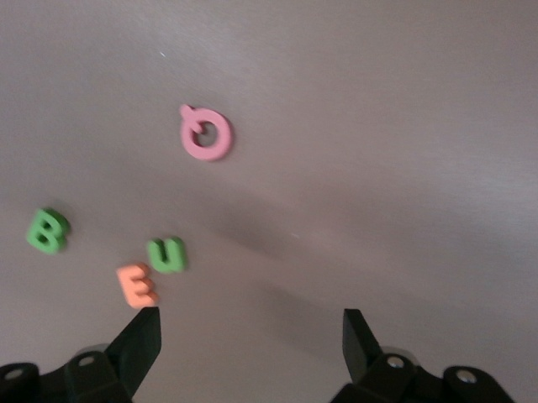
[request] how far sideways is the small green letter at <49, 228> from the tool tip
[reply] 6.2 in left.
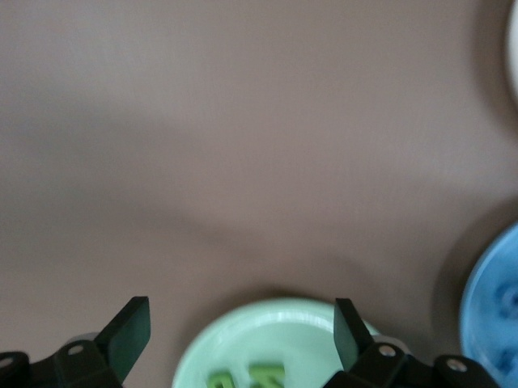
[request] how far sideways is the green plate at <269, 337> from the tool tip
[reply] 0.7 in right.
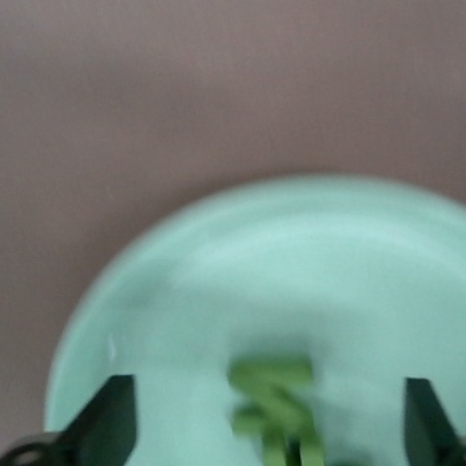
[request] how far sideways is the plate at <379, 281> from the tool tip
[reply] 1.5 in right.
